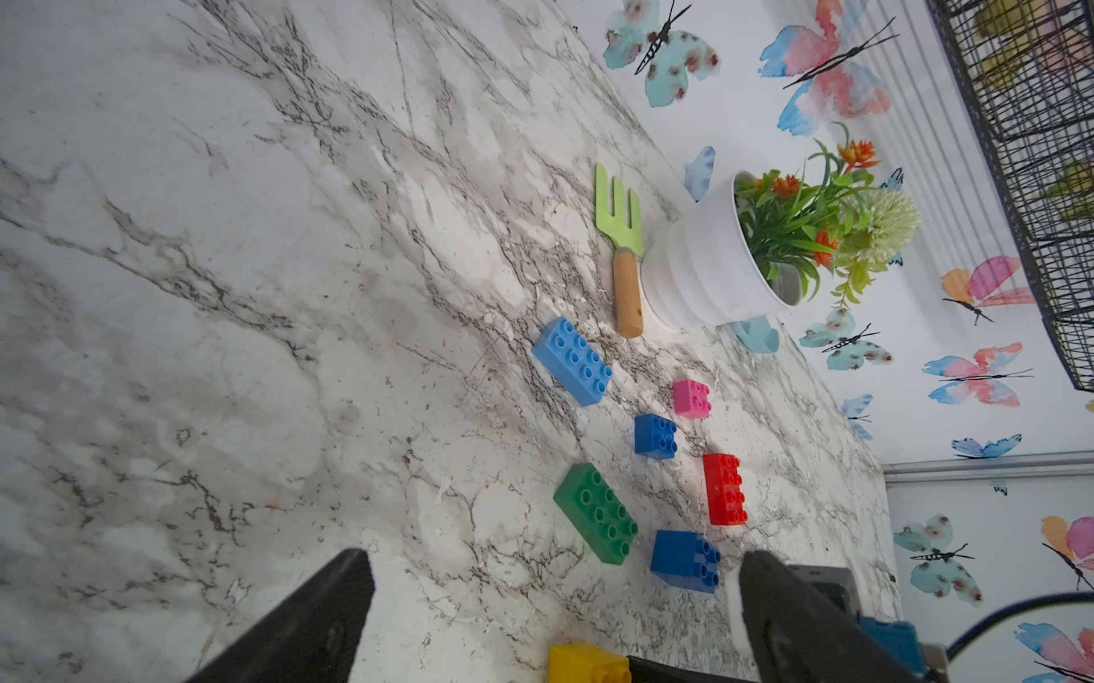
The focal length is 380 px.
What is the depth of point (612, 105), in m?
0.480
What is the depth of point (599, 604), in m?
0.272
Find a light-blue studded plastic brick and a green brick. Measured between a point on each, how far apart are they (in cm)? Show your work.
Light-blue studded plastic brick: at (575, 363), depth ≈ 29.1 cm
Green brick: at (587, 499), depth ≈ 26.3 cm
Offset across the image ≈ 8.6 cm
Depth offset = 29.1 - 26.3 = 2.8 cm
Straight-line distance = √(offset across the image² + depth offset²) = √(8.6² + 2.8²) = 9.0 cm
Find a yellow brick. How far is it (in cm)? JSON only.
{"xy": [583, 662], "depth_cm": 21.5}
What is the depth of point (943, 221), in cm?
50.7
